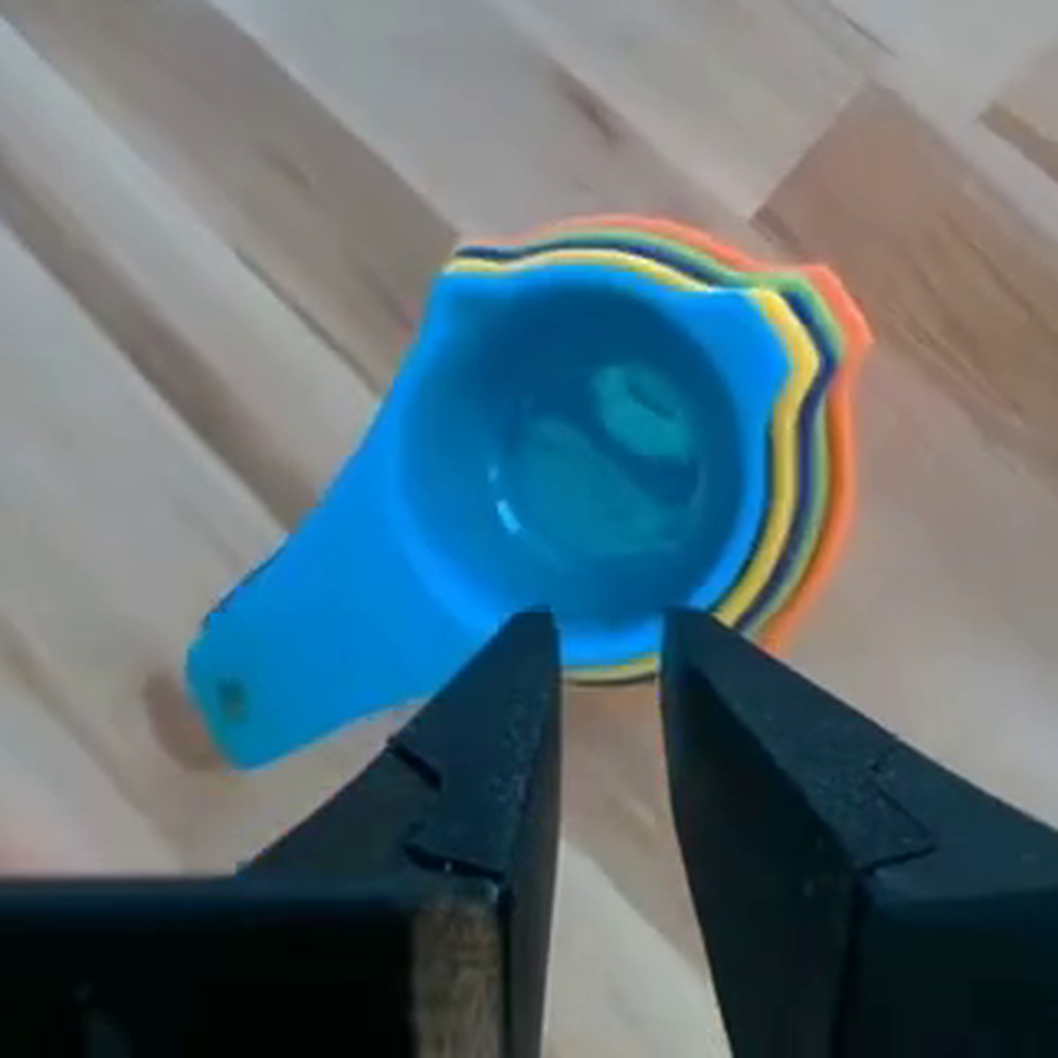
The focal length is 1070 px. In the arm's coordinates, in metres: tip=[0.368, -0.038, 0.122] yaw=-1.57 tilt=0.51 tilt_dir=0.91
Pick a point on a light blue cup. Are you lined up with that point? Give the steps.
Light blue cup: pixel (551, 479)
Where the gripper would land: (753, 568)
Error right in the picture ≈ -0.041 m
Error up in the picture ≈ 0.012 m
Picture right, in the arm's axes = (cos(yaw), sin(yaw)) = (cos(-1.57), sin(-1.57)) = (0.001, -1.000)
Picture up, in the arm's axes = (-sin(yaw), cos(yaw)) = (1.000, 0.001)
Move = error right × picture right + error up × picture up = -0.041 × (0.001, -1.000) + 0.012 × (1.000, 0.001) = (0.012, 0.041) m
Target = tip + move = (0.368, -0.038) + (0.012, 0.041) = (0.380, 0.003) m
Length of the move = √(0.012² + 0.041²) = 0.043 m
Lined up (within 0.02 m)? 0.043 ≥ 0.02, so no
